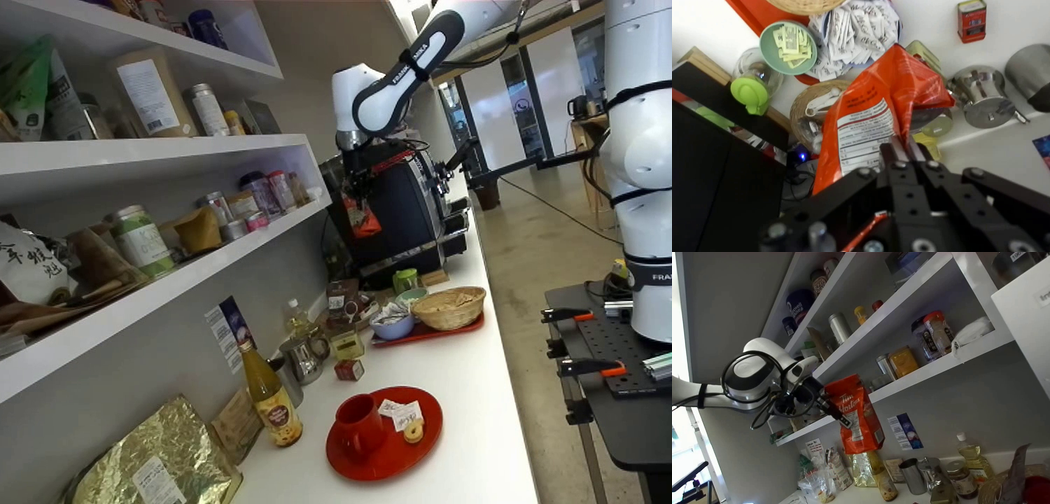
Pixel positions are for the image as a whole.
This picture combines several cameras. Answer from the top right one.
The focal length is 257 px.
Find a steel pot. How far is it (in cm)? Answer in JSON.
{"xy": [982, 94], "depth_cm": 51.3}
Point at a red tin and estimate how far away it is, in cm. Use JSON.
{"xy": [972, 24], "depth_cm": 49.1}
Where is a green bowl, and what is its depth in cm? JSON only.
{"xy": [771, 57], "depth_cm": 54.3}
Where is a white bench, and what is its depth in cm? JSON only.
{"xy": [929, 17], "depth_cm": 53.8}
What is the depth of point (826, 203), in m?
0.099
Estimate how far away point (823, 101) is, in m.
0.649
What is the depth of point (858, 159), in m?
0.172
